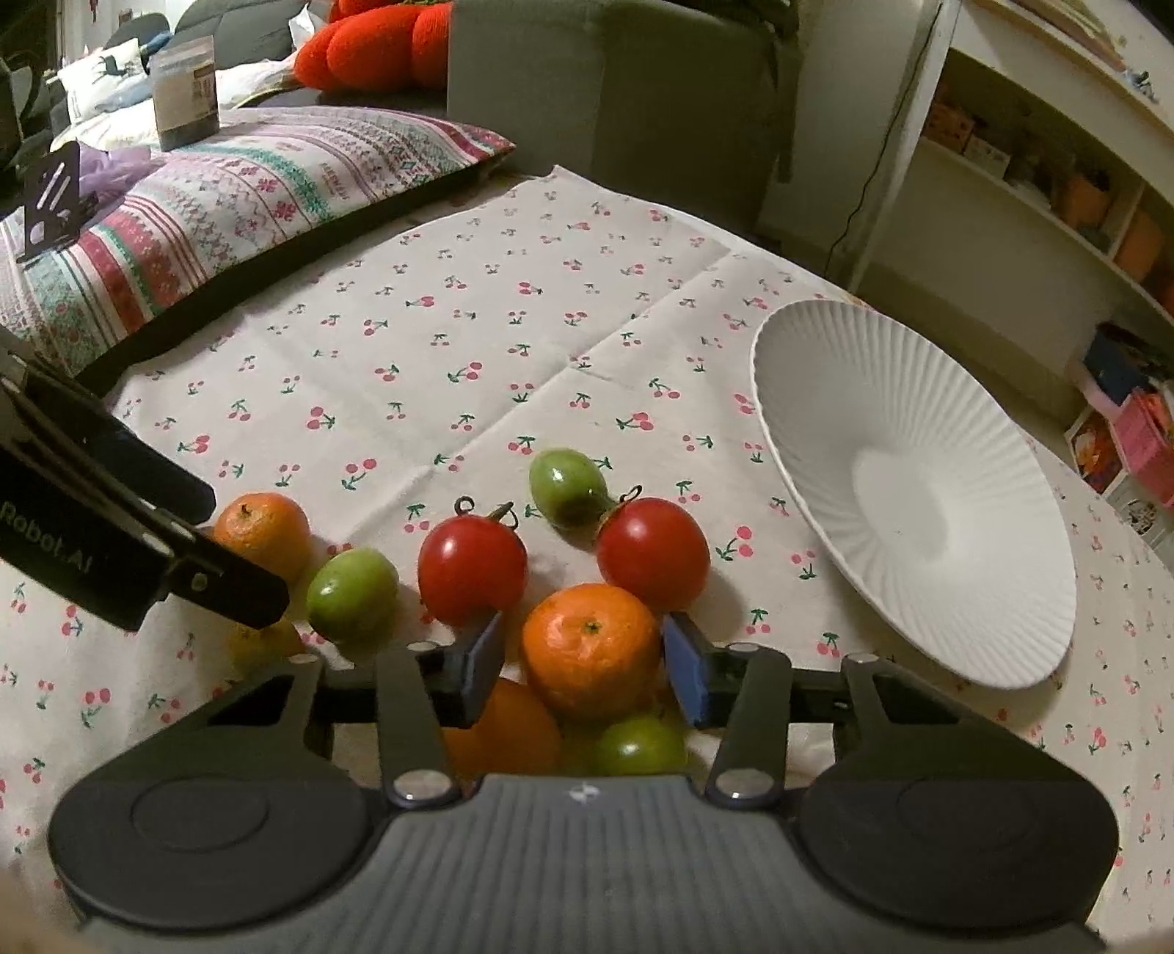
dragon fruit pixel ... Not in frame.
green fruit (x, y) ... (566,484)
